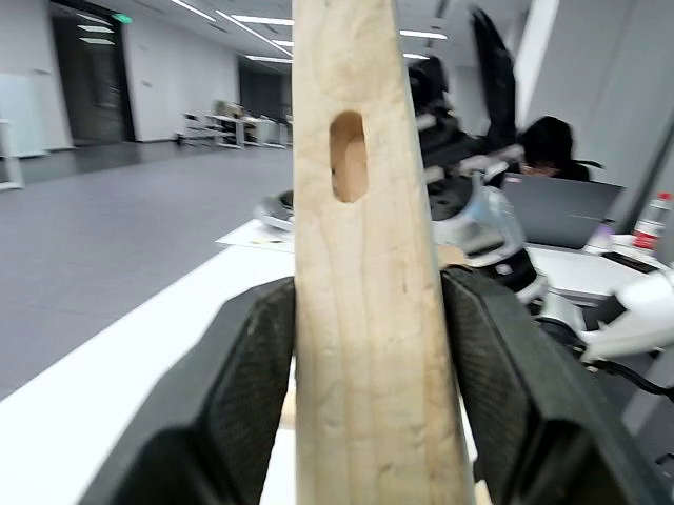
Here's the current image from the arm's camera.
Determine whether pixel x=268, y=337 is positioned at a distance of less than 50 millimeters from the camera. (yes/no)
no
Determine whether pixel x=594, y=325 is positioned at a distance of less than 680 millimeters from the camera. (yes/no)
yes
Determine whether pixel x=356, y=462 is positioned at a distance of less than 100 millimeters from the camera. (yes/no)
yes
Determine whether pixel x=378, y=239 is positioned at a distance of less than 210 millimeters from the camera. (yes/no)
yes
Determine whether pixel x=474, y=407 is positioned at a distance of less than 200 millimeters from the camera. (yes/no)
yes
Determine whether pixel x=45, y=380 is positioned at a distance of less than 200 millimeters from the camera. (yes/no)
no
